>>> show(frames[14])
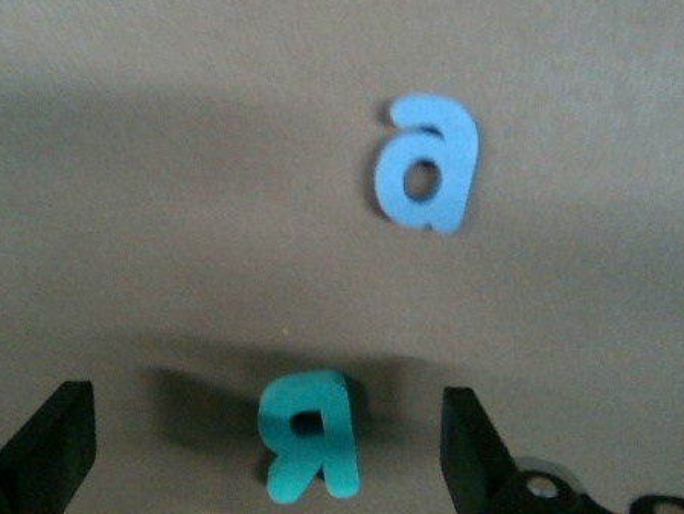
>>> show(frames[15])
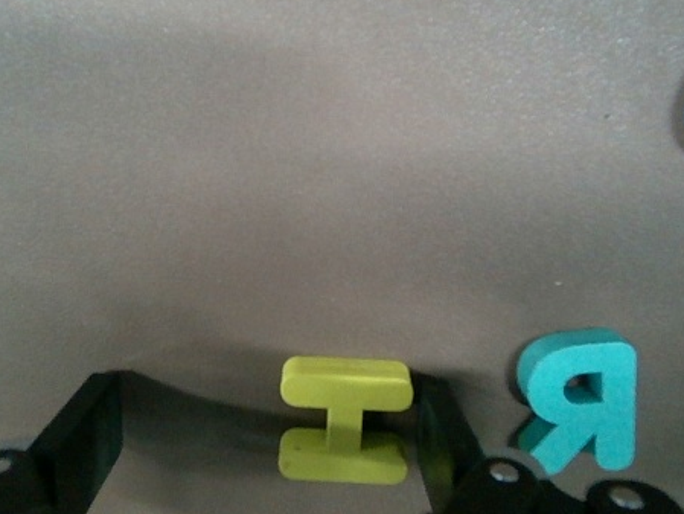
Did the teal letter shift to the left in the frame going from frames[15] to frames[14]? yes
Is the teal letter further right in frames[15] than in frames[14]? yes
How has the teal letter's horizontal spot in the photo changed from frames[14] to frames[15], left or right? right
